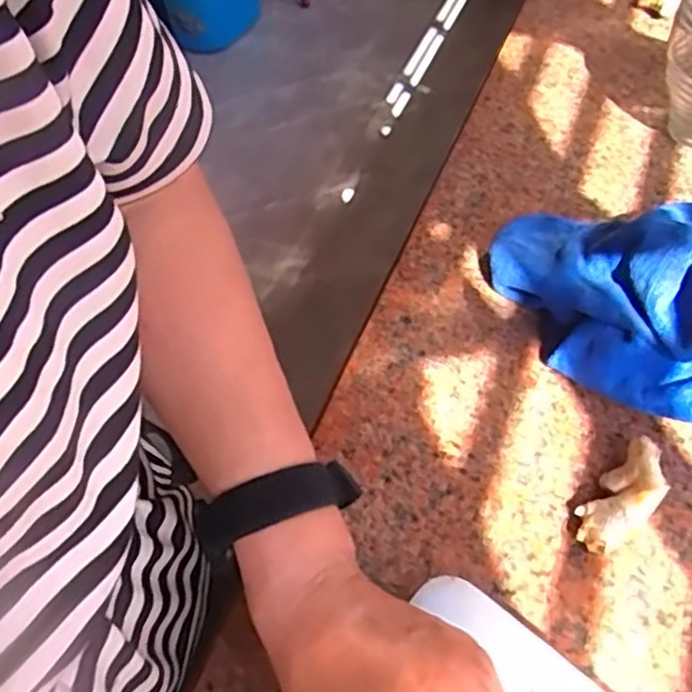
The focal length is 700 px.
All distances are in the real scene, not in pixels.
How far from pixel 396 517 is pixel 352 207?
1.488 metres

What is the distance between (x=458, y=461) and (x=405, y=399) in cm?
5.2

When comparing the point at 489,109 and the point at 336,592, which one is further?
the point at 489,109

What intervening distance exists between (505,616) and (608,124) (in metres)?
0.425

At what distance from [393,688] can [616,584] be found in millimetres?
158

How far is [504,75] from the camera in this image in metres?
0.634

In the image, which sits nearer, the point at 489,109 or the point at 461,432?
the point at 461,432

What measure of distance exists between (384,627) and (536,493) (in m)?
0.147

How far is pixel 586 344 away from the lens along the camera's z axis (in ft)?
1.398

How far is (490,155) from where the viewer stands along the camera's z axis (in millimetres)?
569

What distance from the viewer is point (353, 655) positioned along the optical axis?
280 mm

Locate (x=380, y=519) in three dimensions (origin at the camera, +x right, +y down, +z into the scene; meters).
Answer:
(0.020, 0.095, 0.399)

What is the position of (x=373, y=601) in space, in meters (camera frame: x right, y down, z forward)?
(0.012, 0.106, 0.303)

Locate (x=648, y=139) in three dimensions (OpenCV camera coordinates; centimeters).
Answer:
(25.3, -17.3, 57.2)

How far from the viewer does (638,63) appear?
633 mm

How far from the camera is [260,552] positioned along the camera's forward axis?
298 millimetres

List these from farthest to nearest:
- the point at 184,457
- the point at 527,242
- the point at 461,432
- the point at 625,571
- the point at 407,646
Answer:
the point at 527,242, the point at 461,432, the point at 625,571, the point at 184,457, the point at 407,646

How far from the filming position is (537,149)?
1.865 feet

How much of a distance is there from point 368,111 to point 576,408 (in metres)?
1.785

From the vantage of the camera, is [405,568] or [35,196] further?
[405,568]

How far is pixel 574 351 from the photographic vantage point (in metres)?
0.428

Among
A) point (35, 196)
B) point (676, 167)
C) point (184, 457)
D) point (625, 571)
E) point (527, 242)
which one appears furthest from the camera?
point (676, 167)

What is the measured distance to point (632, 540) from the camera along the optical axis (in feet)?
1.245
